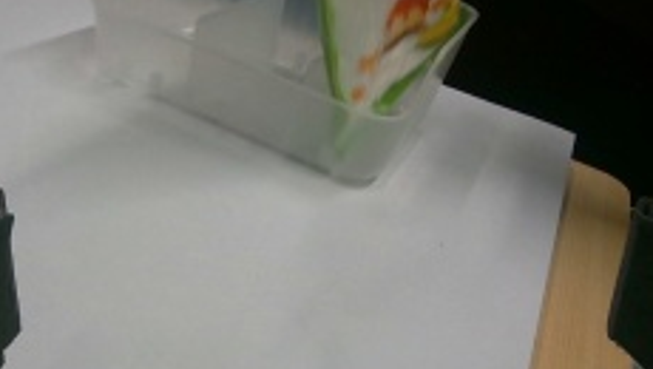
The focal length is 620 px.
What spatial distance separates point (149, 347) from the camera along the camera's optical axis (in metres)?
0.24

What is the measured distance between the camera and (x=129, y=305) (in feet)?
0.84

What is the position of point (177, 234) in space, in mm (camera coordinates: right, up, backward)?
(-75, -25, -301)

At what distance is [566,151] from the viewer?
1.657 ft

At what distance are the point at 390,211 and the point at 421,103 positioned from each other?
0.07 metres

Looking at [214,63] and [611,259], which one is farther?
[611,259]

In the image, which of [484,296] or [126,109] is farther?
[126,109]

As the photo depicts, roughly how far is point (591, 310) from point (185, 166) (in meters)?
0.25

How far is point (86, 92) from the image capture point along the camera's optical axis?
0.40m

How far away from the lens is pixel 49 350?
0.23 m

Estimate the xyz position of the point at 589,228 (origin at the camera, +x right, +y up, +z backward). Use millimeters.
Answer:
(181, -31, -453)

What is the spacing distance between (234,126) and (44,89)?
4.99 inches

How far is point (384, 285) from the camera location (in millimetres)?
312

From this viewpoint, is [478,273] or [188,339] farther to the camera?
[478,273]

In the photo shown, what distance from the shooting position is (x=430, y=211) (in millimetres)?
382

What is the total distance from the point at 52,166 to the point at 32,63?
0.13 m

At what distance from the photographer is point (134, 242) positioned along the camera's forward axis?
28.8 cm

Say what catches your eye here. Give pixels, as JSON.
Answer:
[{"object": "box", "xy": [222, 41]}]
